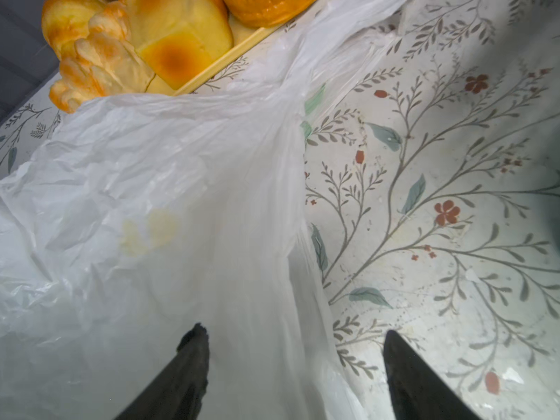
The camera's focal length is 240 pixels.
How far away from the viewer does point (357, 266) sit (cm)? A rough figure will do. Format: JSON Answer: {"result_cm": 16}
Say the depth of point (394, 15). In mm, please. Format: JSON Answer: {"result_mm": 187}
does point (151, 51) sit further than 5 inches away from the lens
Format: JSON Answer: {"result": true}
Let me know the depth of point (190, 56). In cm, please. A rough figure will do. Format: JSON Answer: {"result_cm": 21}
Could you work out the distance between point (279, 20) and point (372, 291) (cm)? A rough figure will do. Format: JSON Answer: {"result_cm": 21}
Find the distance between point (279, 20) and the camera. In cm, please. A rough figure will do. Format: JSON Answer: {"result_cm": 20}
